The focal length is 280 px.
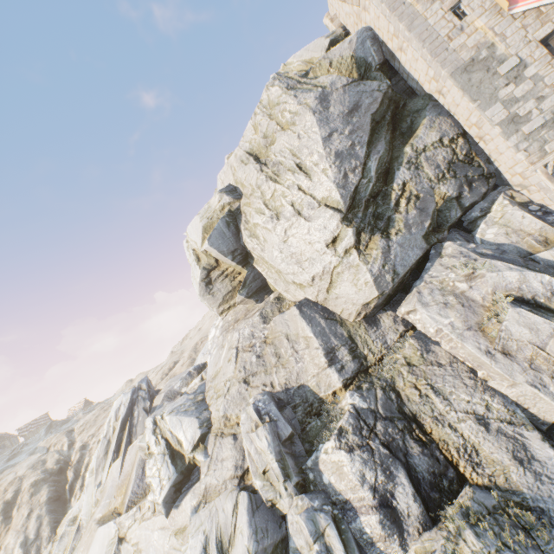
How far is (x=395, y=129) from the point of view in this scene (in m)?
14.9

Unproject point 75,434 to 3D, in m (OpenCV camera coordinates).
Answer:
(-27.65, 21.71, 38.06)

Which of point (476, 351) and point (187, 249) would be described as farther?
point (187, 249)

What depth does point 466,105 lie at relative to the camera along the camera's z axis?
12.5 meters

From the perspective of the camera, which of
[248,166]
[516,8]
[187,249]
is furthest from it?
[187,249]

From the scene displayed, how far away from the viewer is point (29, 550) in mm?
20734

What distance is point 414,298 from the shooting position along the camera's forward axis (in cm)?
1255

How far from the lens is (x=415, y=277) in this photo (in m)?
13.8

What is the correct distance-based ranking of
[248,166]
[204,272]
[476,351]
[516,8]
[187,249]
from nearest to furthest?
[476,351], [516,8], [248,166], [204,272], [187,249]

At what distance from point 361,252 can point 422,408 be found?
6888mm

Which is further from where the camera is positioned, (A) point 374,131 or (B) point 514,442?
(A) point 374,131

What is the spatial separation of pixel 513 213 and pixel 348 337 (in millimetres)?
9165

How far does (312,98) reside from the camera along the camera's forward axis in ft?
47.5

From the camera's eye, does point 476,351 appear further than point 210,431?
No

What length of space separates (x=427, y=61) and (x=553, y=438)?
15.9m

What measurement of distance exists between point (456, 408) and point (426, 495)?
3148 millimetres

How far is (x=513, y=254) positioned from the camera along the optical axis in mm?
11844

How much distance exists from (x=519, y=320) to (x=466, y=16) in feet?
42.7

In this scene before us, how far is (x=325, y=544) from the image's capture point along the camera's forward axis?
896cm

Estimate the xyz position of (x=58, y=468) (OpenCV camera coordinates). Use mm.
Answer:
(-23623, 20722, 29938)

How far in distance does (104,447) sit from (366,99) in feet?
95.4

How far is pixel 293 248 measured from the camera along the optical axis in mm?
15406

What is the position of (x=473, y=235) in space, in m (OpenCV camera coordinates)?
(9.60, -2.06, 13.56)
